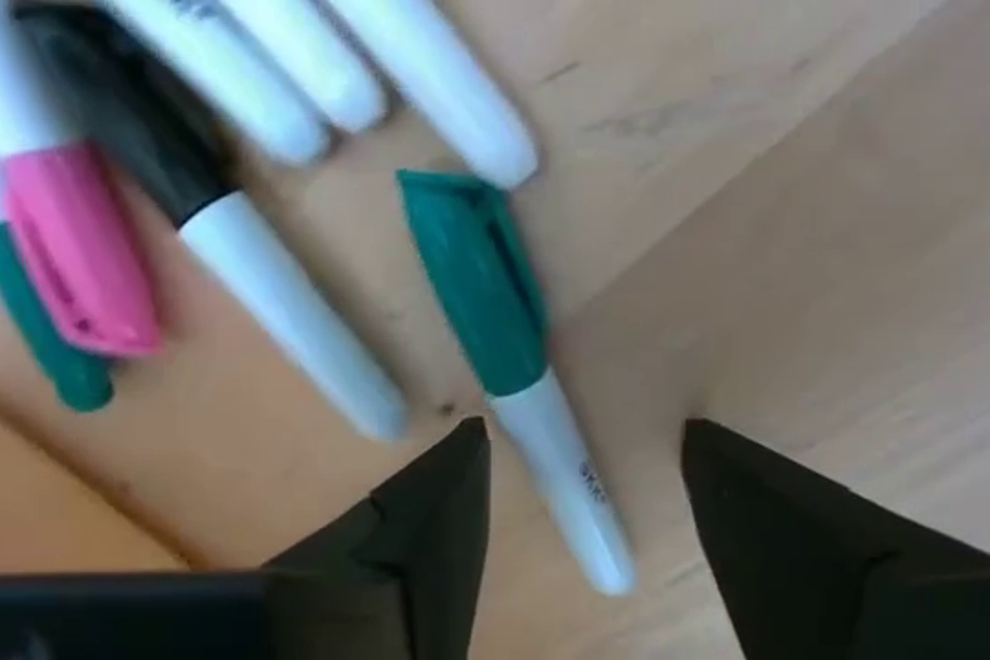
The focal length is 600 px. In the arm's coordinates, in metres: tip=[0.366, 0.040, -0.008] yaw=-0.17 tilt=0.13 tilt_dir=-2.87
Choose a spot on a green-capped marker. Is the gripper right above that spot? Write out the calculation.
Green-capped marker: pixel (521, 374)
Where the gripper would land: (584, 439)
Offset right in the image ≈ -0.010 m
Offset up in the image ≈ 0.016 m
Image right, in the arm's axes = (cos(yaw), sin(yaw)) = (cos(-0.17), sin(-0.17)) = (0.986, -0.169)
Image up, in the arm's axes = (-sin(yaw), cos(yaw)) = (0.169, 0.986)
Move = offset right · image right + offset up · image up = -0.010 · (0.986, -0.169) + 0.016 · (0.169, 0.986) = (-0.007, 0.017) m
Target = tip + move = (0.366, 0.040) + (-0.007, 0.017) = (0.359, 0.057) m
Distance to move = √((-0.007)² + 0.017²) = 0.018 m
Lined up (within 0.02 m)? 0.018 < 0.02, so yes
